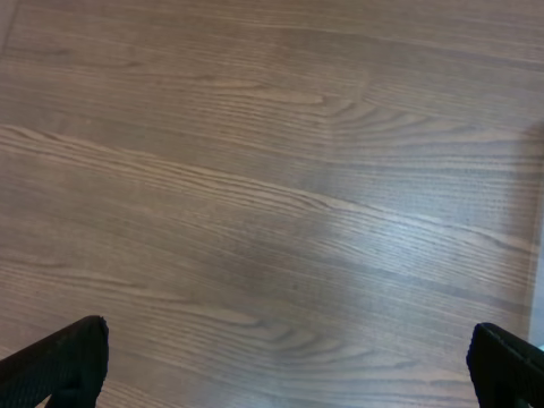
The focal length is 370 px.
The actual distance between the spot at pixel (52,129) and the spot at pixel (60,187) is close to 83 mm.
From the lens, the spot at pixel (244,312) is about 443 mm away.
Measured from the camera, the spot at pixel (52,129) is 518 mm away.
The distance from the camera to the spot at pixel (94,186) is 496 mm.
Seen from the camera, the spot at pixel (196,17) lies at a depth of 505 mm.
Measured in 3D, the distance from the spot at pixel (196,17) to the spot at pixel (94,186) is 265 mm.
